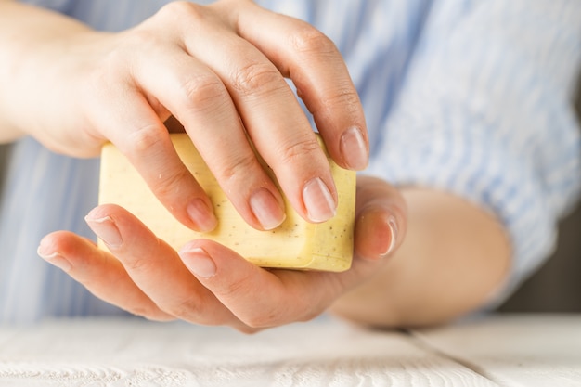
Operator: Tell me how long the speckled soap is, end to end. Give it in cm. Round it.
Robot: 8
